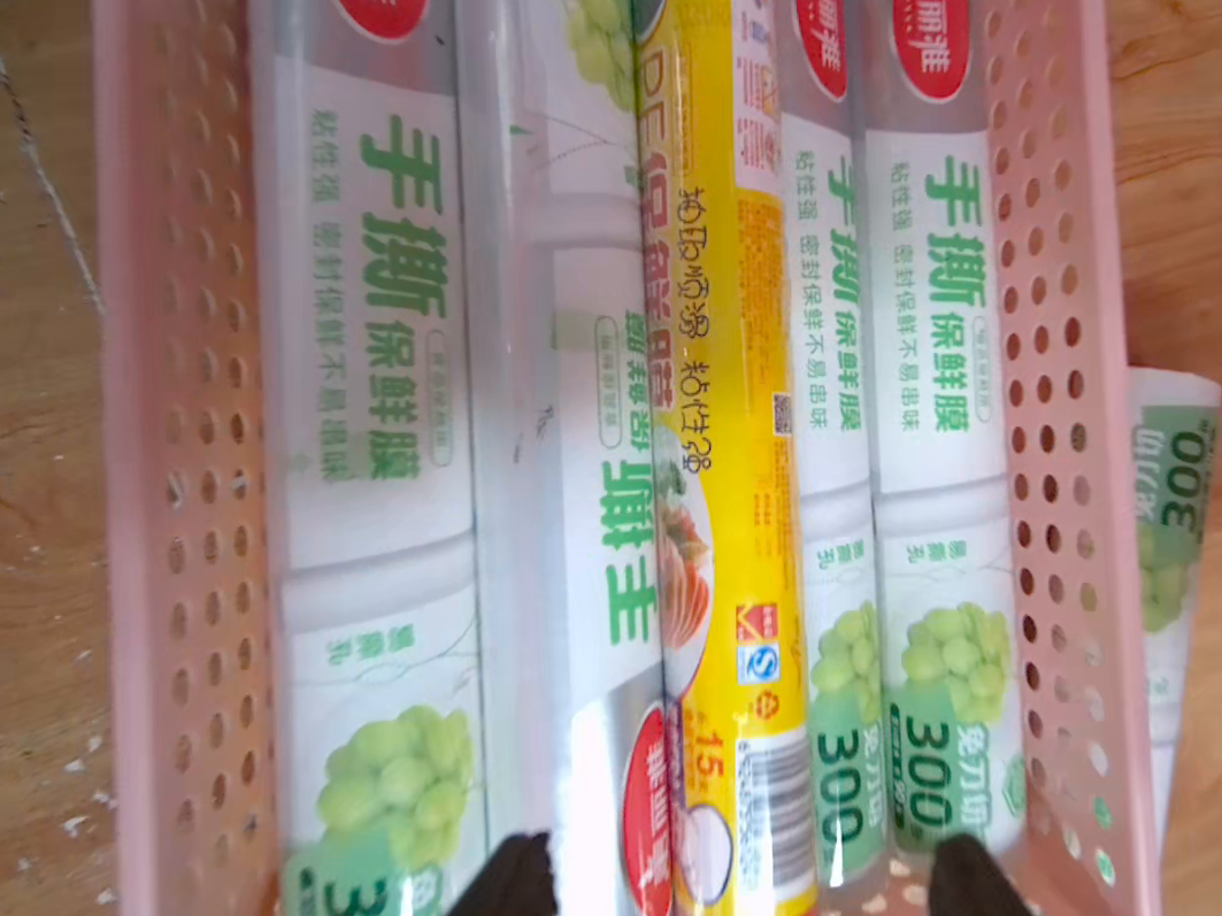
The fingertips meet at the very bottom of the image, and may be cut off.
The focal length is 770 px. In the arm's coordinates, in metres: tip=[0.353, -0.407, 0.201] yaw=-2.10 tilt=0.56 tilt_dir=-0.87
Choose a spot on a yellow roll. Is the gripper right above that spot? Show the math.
Yellow roll: pixel (724, 362)
Going straight down, the gripper lands at: (643, 670)
Gap right in the image ≈ 0.020 m
Gap up in the image ≈ 0.074 m
Image right, in the arm's axes = (cos(yaw), sin(yaw)) = (cos(-2.10), sin(-2.10)) = (-0.505, -0.863)
Image up, in the arm's axes = (-sin(yaw), cos(yaw)) = (0.863, -0.505)
Move = gap right * image right + gap up * image up = 0.020 * (-0.505, -0.863) + 0.074 * (0.863, -0.505) = (0.054, -0.055) m
Goal = tip + move = (0.353, -0.407) + (0.054, -0.055) = (0.407, -0.462) m
Length of the move = sqrt(0.054^2 + (-0.055)^2) = 0.077 m
Lined up (within 0.02 m)? 0.077 >= 0.02, so no
